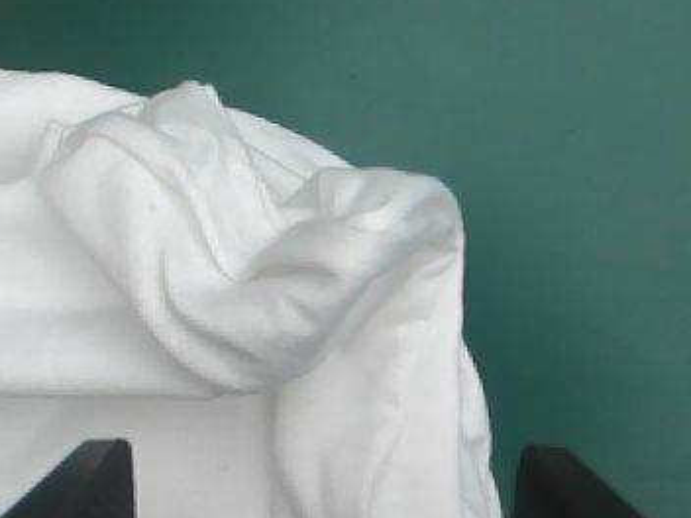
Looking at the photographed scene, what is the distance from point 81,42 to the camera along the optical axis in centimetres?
24.1

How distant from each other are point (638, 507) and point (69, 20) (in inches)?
7.12

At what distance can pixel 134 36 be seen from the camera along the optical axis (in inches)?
9.44

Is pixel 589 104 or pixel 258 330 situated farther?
pixel 589 104

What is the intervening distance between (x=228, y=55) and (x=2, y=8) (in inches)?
2.35

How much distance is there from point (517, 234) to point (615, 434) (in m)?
0.052

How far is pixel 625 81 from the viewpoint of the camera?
22.7 cm

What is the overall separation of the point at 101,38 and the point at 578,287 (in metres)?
0.131

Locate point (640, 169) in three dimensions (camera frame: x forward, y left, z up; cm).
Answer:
(22.7, -6.8, 2.1)

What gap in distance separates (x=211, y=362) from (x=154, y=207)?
3.1 centimetres

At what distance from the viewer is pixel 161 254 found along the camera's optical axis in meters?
0.181

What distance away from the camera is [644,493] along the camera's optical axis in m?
0.228

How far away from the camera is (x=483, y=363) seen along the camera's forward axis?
0.760ft

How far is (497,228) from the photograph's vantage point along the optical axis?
23.1cm

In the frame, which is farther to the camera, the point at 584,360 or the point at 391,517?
the point at 584,360

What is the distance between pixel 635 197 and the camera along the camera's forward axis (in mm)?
227

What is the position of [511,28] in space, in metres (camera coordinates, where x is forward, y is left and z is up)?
(0.230, -0.039, 0.054)

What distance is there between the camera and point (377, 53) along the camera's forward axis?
0.766ft

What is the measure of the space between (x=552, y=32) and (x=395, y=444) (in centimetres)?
10.7

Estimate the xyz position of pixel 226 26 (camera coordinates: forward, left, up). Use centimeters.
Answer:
(23.7, 2.9, 5.7)
